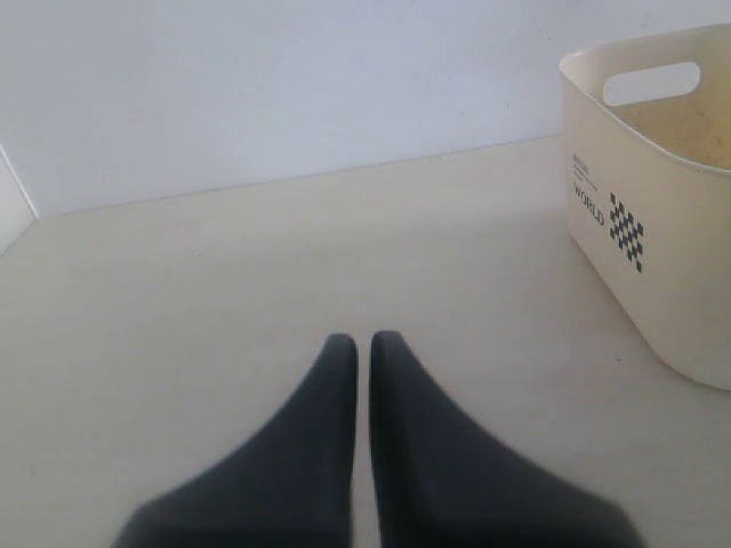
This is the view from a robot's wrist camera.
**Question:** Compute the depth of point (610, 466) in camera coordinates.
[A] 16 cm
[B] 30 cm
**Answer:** B

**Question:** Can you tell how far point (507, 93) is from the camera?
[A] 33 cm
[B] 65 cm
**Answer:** B

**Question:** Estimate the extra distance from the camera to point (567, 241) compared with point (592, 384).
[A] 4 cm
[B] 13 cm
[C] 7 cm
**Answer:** B

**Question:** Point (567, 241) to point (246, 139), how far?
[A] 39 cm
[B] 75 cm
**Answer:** A

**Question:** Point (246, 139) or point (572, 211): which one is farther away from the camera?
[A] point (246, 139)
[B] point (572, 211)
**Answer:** A

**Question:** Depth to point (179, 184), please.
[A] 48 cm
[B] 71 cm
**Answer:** B

